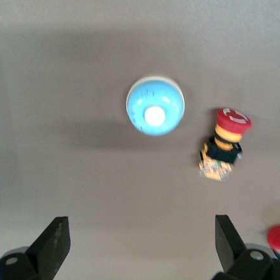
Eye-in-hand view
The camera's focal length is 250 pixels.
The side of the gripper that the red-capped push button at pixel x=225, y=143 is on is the right.
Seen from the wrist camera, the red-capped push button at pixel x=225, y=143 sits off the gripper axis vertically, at 33mm up.
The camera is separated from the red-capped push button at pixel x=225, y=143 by 270mm.
